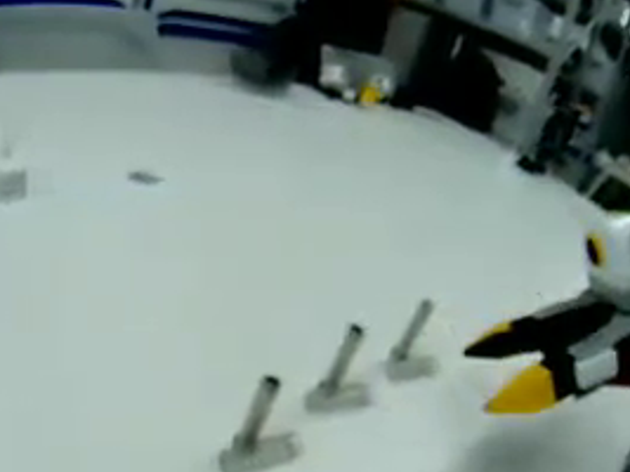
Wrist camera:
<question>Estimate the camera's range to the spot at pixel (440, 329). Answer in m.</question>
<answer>0.495 m.</answer>
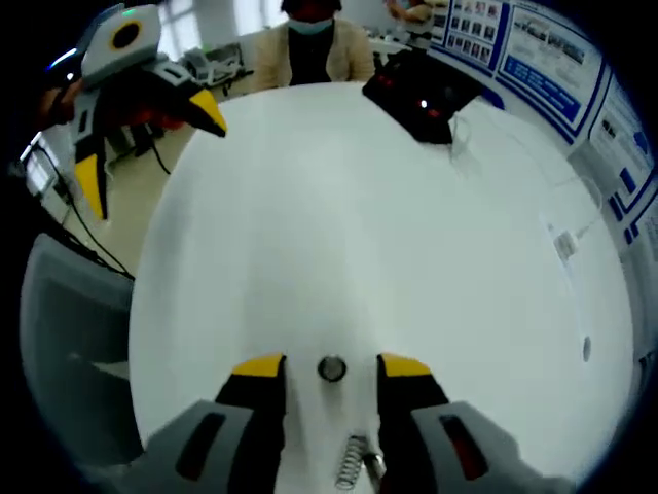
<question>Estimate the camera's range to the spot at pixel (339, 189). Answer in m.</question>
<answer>0.228 m.</answer>
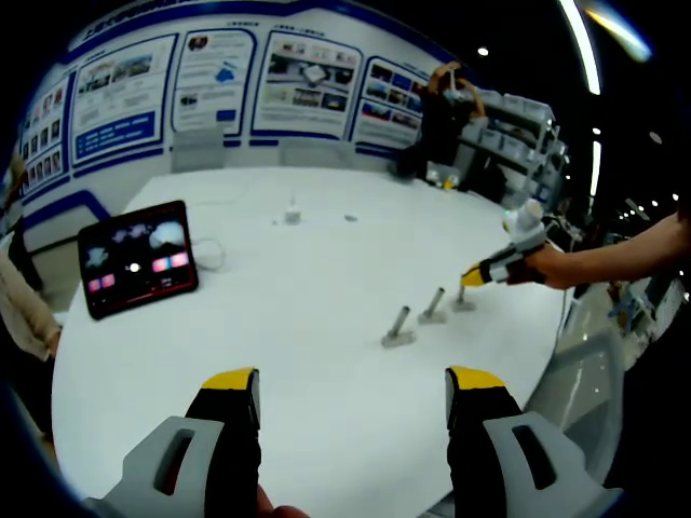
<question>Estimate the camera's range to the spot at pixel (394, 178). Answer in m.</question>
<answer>1.241 m.</answer>
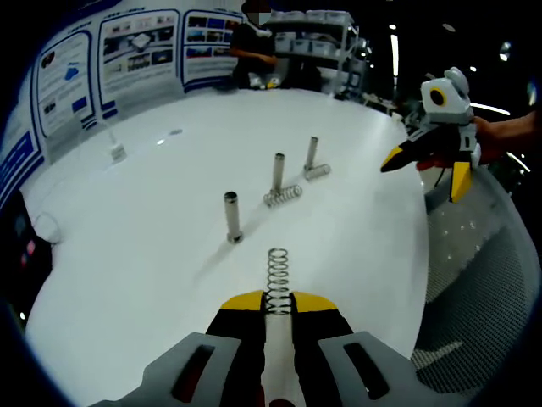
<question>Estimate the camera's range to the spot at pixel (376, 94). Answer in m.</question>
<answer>4.266 m.</answer>
